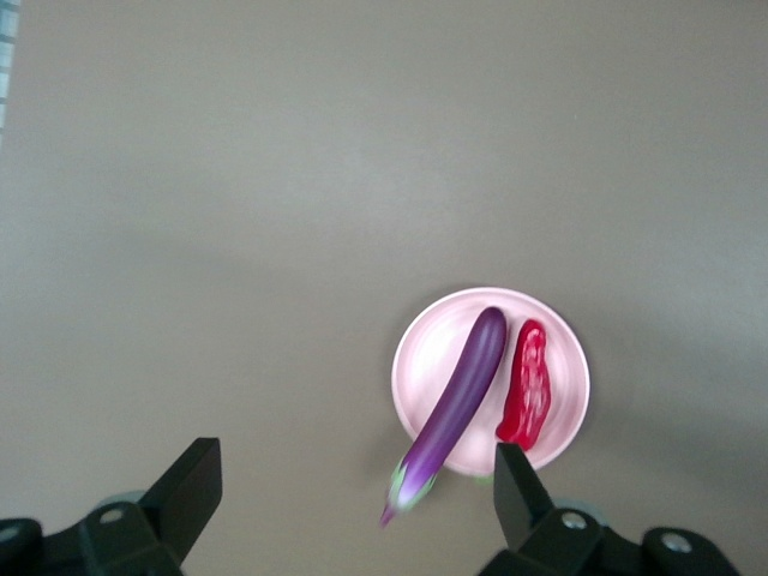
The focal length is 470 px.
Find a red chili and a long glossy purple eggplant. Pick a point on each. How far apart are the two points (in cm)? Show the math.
Red chili: pixel (529, 399), depth ≈ 45.1 cm
Long glossy purple eggplant: pixel (471, 381), depth ≈ 44.5 cm
Offset in the image plane ≈ 6.1 cm
Depth offset = 45.1 - 44.5 = 0.6 cm
Total distance = √(offset in the image plane² + depth offset²) = √(6.1² + 0.6²) = 6.1 cm
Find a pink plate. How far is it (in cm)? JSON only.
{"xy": [433, 341], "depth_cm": 50.2}
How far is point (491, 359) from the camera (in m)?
0.445
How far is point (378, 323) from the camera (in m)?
0.524
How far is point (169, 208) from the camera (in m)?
0.574
